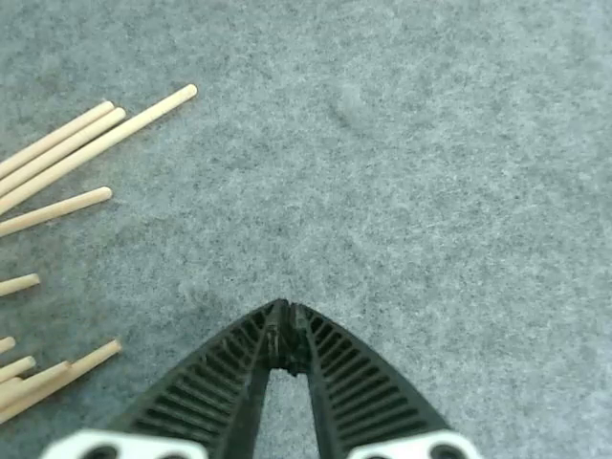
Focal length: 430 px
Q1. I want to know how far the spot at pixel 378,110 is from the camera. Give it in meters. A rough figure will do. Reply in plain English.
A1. In this image, the depth of the spot at pixel 378,110 is roughly 0.20m.

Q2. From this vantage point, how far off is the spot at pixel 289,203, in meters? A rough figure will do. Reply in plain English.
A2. The z-distance from the camera to the spot at pixel 289,203 is 0.18m.

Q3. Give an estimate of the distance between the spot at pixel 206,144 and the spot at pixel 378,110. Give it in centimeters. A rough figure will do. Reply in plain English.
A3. The estimated distance from the spot at pixel 378,110 to the spot at pixel 206,144 is 8cm.

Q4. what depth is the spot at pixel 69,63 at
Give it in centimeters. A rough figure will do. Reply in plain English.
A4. The z-distance from the camera to the spot at pixel 69,63 is 22cm.

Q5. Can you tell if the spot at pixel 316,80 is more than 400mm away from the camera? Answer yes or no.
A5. No.

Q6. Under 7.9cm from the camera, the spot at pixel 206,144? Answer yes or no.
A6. No.

